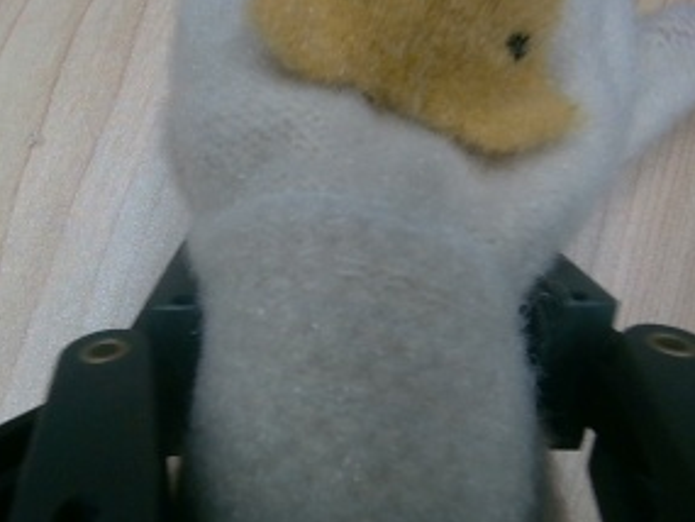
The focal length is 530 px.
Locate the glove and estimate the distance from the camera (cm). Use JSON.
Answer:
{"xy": [376, 379], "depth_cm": 6.2}

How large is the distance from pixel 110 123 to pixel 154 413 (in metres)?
0.082

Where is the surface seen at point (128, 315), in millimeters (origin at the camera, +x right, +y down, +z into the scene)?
(-45, 11, 106)

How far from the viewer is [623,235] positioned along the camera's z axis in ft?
0.381

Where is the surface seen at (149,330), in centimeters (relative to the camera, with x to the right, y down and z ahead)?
(-2.8, 1.0, 7.4)

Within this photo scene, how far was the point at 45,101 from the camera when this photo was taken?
0.119m

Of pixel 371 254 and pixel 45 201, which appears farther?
pixel 45 201

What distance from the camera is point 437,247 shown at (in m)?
0.070

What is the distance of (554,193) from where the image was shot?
0.085 m

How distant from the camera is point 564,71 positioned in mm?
86

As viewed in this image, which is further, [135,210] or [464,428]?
[135,210]

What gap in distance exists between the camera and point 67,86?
0.121 m

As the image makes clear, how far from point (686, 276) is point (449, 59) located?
0.072m

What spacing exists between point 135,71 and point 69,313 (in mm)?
58

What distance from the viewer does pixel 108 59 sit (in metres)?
0.123

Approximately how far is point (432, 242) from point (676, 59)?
89 mm

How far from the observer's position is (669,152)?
0.400 feet

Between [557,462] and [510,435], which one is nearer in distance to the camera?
[510,435]
